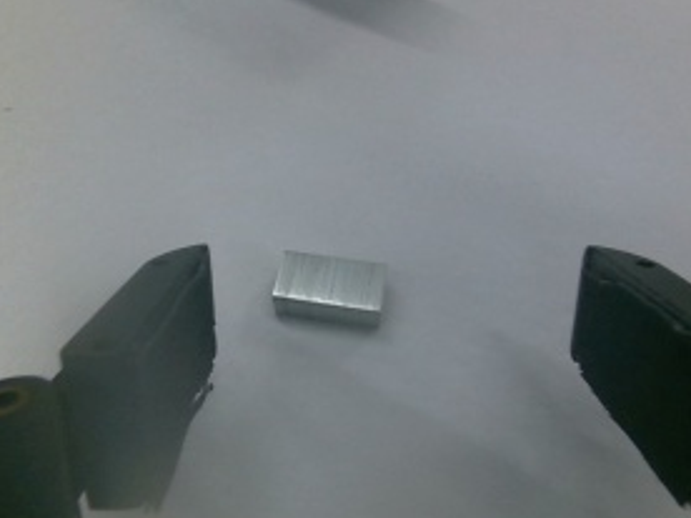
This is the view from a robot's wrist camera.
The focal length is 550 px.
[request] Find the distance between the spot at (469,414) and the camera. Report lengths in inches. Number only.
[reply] 4.5
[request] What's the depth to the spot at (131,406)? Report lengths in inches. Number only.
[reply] 2.6
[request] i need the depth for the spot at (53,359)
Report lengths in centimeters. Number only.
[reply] 12.0
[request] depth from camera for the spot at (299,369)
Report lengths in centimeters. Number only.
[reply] 11.9
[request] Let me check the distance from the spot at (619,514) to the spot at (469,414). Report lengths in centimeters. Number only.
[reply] 3.3
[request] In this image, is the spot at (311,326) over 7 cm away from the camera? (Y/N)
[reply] Y
